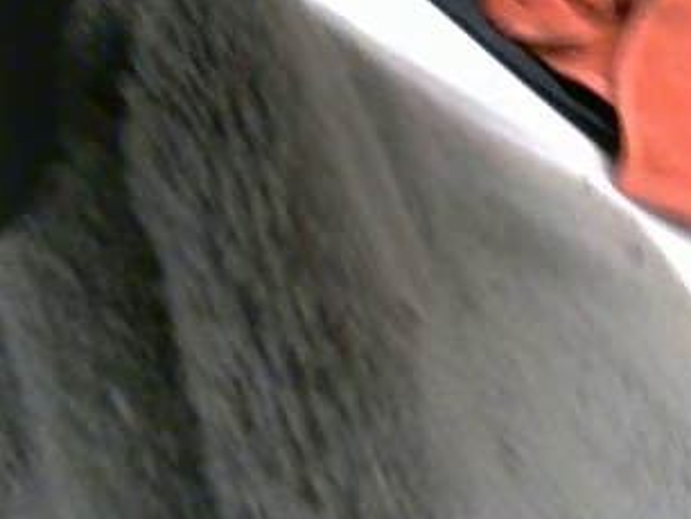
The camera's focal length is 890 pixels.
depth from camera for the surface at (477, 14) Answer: about 47.4 cm
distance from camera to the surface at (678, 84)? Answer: about 45.6 cm
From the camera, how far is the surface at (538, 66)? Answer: about 47.7 cm
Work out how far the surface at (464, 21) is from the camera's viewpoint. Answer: about 45.9 cm
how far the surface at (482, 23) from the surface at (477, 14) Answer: about 0.8 cm
